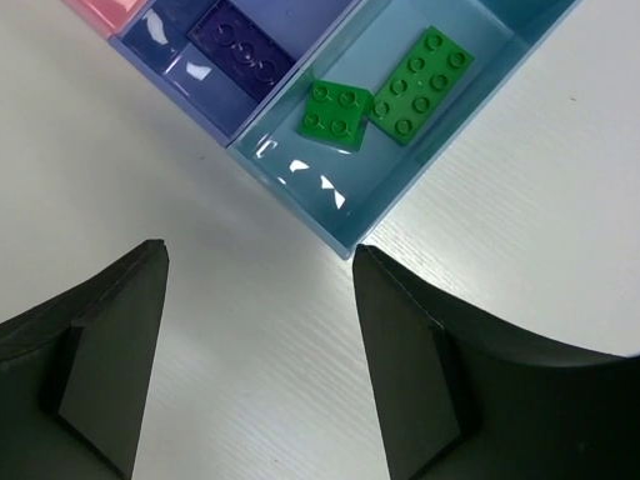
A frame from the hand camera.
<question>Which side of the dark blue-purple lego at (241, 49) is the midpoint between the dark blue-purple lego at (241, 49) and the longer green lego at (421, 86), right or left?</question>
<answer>right</answer>
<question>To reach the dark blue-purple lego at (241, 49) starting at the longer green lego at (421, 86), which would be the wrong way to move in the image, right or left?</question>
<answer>right</answer>
